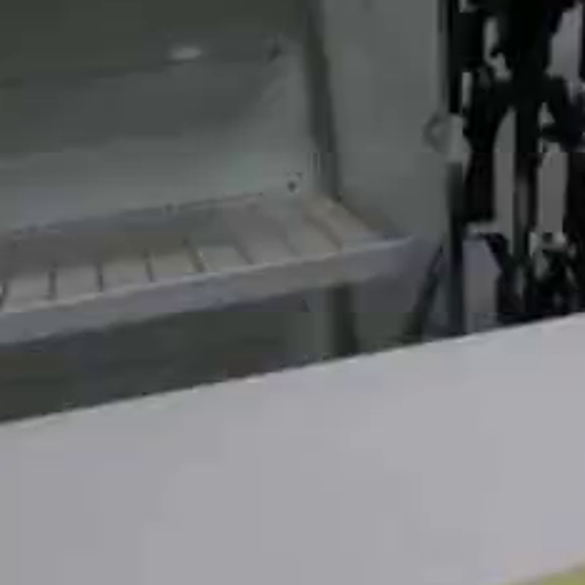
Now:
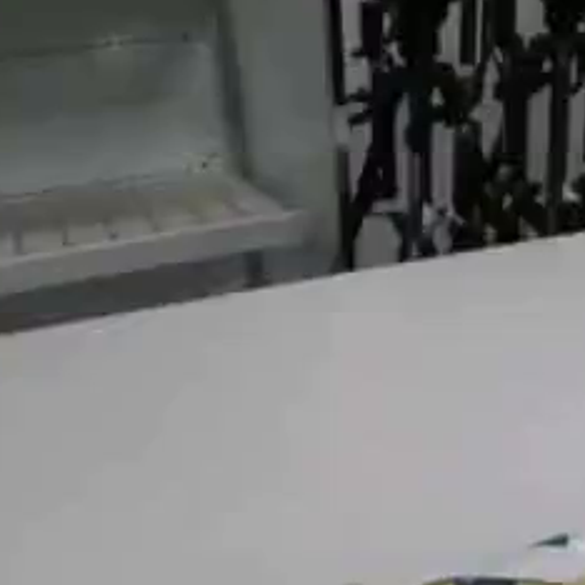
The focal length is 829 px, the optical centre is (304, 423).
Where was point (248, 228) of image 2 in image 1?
[342, 260]
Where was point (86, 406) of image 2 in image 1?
[204, 509]
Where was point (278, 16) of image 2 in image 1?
[381, 30]
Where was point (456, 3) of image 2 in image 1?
[572, 12]
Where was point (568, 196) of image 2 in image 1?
out of view
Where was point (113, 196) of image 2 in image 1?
[197, 221]
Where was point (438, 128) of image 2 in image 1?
[550, 148]
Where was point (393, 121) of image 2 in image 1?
[494, 139]
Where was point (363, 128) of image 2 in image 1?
[465, 147]
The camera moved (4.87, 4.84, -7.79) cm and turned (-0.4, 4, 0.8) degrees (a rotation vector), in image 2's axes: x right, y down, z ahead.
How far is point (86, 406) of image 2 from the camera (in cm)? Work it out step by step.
Match in image 1: (204, 509)
Lens distortion: small
With the camera's turn undone = (204, 509) rotated by (0.4, -4, -0.8) degrees = (146, 506)
Disparity in y = 506 - 406 = 100 px
Pixels from centre = 506 - 423 = 83 px
Depth = (focal length * move down - pixels from centre * move ahead) / disparity = (829 * 4.84 - 83 * (-7.79)) / 100 = (4012.36 - (-646.57)) / 100 = 4658.93 / 100 = 46.6 cm
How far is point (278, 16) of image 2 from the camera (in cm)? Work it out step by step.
Match in image 1: (381, 30)
Lens distortion: small
With the camera's turn undone = (381, 30) rotated by (0.4, -4, -0.8) degrees = (318, 24)
Disparity in x = 318 - 278 = 40 px
Pixels from centre = 318 - 304 = 14 px
Depth = (focal length * move right - pixels from centre * move ahead) / disparity = (829 * 4.87 - 14 * (-7.79)) / 40 = (4037.23 - (-109.06)) / 40 = 4146.29 / 40 = 103.7 cm
